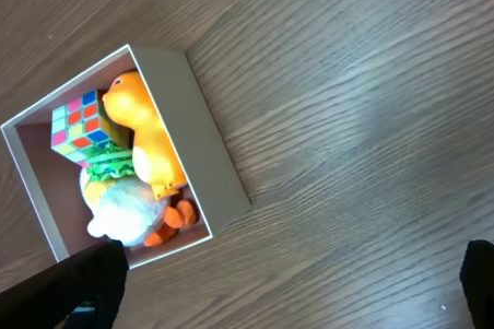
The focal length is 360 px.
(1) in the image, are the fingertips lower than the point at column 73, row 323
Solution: No.
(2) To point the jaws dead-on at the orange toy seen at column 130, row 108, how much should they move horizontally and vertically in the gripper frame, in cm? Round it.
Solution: The in-plane displacement from the gripper axis to the orange toy seen at column 130, row 108 amounts to 16 cm to the left and 6 cm down.
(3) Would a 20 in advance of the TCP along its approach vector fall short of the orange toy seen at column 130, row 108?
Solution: No.
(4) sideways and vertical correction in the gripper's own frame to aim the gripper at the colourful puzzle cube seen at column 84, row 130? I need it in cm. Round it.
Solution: You'd move 21 cm to the left and 8 cm down.
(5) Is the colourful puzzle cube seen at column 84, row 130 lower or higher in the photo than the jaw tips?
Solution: The colourful puzzle cube seen at column 84, row 130 is higher in the photo.
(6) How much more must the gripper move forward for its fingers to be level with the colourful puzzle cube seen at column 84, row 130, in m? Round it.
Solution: Something like 0.26 m.
